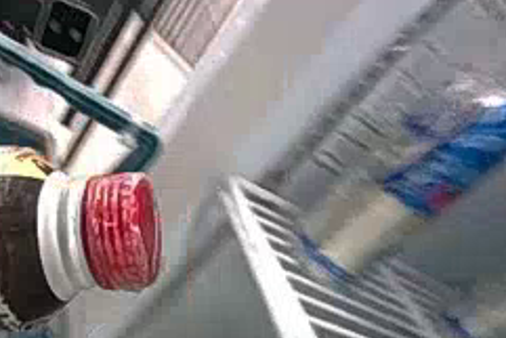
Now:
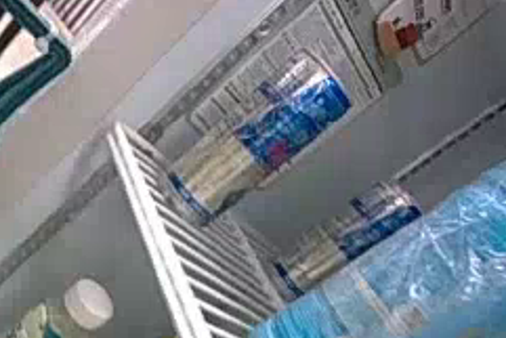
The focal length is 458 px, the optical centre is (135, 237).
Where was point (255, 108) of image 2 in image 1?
[403, 147]
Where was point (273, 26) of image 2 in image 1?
[414, 37]
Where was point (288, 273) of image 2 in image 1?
[469, 329]
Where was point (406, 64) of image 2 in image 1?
out of view
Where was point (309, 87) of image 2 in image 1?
[478, 114]
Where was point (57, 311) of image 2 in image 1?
out of view
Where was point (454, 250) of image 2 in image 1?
out of view
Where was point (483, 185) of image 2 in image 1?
out of view
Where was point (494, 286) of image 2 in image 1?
out of view
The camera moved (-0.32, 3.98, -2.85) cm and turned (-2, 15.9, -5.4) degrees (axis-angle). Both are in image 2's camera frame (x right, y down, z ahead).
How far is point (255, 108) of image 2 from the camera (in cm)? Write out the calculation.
Match in image 1: (403, 147)
Lens distortion: small
With the camera's turn undone = (403, 147) rotated by (2, -15.9, 5.4) degrees = (261, 159)
Shift in y = 159 - 108 = 51 px
Pixels from centre = 159 - 237 = -78 px
Depth = (focal length * move down - pixels from centre * move ahead) / shift = (458 * 3.98 - (-78) * (-2.85)) / 51 = (1822.84 - 222.3) / 51 = 1600.54 / 51 = 31.4 cm
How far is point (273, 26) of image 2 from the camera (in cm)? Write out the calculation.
Match in image 1: (414, 37)
Lens distortion: small
With the camera's turn undone = (414, 37) rotated by (2, -15.9, 5.4) degrees = (280, 62)
Shift in y = 62 - 26 = 36 px
Pixels from centre = 62 - 237 = -175 px
Depth = (focal length * move down - pixels from centre * move ahead) / shift = (458 * 3.98 - (-175) * (-2.85)) / 36 = (1822.84 - 498.75) / 36 = 1324.09 / 36 = 36.8 cm
